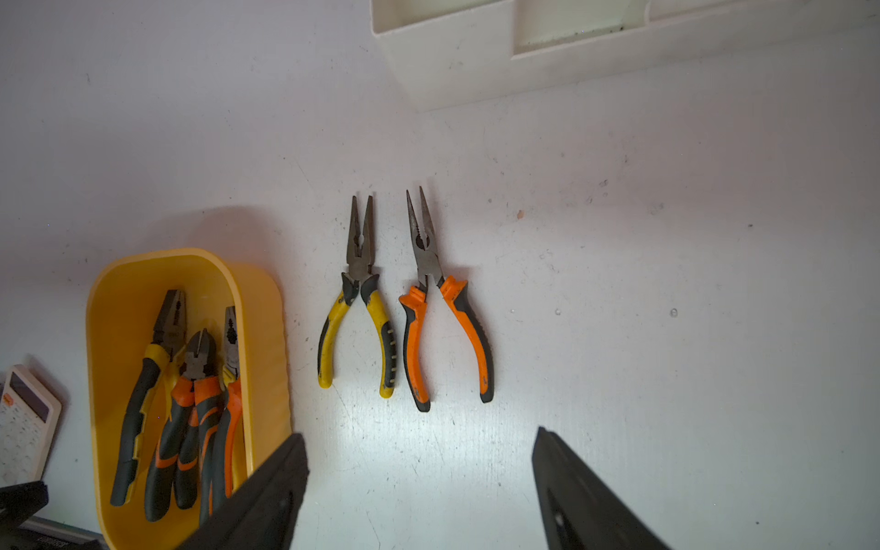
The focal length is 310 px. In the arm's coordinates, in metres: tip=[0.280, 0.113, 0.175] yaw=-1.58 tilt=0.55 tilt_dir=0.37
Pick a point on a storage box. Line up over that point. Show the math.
Storage box: pixel (135, 279)
Going straight down, the gripper lands at: (472, 352)
Gap right in the picture ≈ -0.311 m
Gap up in the picture ≈ 0.051 m
Picture right, in the arm's axes = (cos(yaw), sin(yaw)) = (cos(-1.58), sin(-1.58)) = (-0.009, -1.000)
Picture up, in the arm's axes = (-sin(yaw), cos(yaw)) = (1.000, -0.009)
Move = gap right × picture right + gap up × picture up = -0.311 × (-0.009, -1.000) + 0.051 × (1.000, -0.009) = (0.054, 0.311) m
Goal = tip + move = (0.280, 0.113) + (0.054, 0.311) = (0.334, 0.424) m
Length of the move = √(0.054² + 0.311²) = 0.316 m
Already lined up (within 0.02 m)? 0.316 ≥ 0.02, so no
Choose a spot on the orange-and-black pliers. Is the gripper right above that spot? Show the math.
Orange-and-black pliers: pixel (453, 289)
Going straight down, the gripper lands at: (472, 352)
Gap right in the picture ≈ -0.013 m
Gap up in the picture ≈ 0.047 m
Picture right, in the arm's axes = (cos(yaw), sin(yaw)) = (cos(-1.58), sin(-1.58)) = (-0.009, -1.000)
Picture up, in the arm's axes = (-sin(yaw), cos(yaw)) = (1.000, -0.009)
Move = gap right × picture right + gap up × picture up = -0.013 × (-0.009, -1.000) + 0.047 × (1.000, -0.009) = (0.047, 0.013) m
Goal = tip + move = (0.280, 0.113) + (0.047, 0.013) = (0.327, 0.126) m
Length of the move = √(0.047² + 0.013²) = 0.049 m
Lined up (within 0.02 m)? 0.049 ≥ 0.02, so no
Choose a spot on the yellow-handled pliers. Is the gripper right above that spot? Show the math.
Yellow-handled pliers: pixel (359, 279)
Going straight down, the gripper lands at: (472, 352)
Gap right in the picture ≈ -0.097 m
Gap up in the picture ≈ 0.053 m
Picture right, in the arm's axes = (cos(yaw), sin(yaw)) = (cos(-1.58), sin(-1.58)) = (-0.009, -1.000)
Picture up, in the arm's axes = (-sin(yaw), cos(yaw)) = (1.000, -0.009)
Move = gap right × picture right + gap up × picture up = -0.097 × (-0.009, -1.000) + 0.053 × (1.000, -0.009) = (0.054, 0.097) m
Goal = tip + move = (0.280, 0.113) + (0.054, 0.097) = (0.334, 0.210) m
Length of the move = √(0.054² + 0.097²) = 0.111 m
Lined up (within 0.02 m)? 0.111 ≥ 0.02, so no
